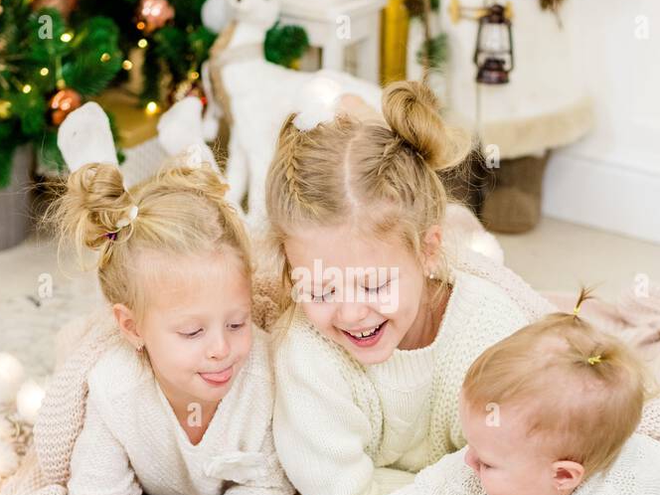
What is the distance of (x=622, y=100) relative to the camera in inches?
123

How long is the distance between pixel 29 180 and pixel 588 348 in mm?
1700

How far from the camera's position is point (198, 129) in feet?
8.88

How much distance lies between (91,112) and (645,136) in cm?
144

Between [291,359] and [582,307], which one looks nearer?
[291,359]

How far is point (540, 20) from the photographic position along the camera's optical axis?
9.75 ft

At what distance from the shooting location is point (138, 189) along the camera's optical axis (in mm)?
1818

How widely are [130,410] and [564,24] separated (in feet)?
4.94

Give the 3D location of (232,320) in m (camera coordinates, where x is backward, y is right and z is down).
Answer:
(-1.78, -0.12, 0.09)

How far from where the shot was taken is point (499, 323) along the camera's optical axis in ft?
6.12

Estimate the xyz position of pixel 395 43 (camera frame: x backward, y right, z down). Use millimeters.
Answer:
(-3316, 146, -457)

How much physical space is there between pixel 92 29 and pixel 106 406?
3.72ft

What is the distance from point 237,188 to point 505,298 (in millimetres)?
1120

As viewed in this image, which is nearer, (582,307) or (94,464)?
(94,464)

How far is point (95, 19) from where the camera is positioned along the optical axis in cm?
283

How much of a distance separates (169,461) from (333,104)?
0.63m

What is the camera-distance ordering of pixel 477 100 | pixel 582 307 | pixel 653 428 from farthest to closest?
pixel 477 100, pixel 582 307, pixel 653 428

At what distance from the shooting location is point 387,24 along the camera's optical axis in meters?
3.31

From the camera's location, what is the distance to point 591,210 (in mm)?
3176

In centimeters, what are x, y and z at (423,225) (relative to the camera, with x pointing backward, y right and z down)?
(-178, 11, -3)

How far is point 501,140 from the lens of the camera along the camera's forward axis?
296 centimetres

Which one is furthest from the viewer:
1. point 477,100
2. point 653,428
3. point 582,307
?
point 477,100

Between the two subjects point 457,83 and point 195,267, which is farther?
point 457,83
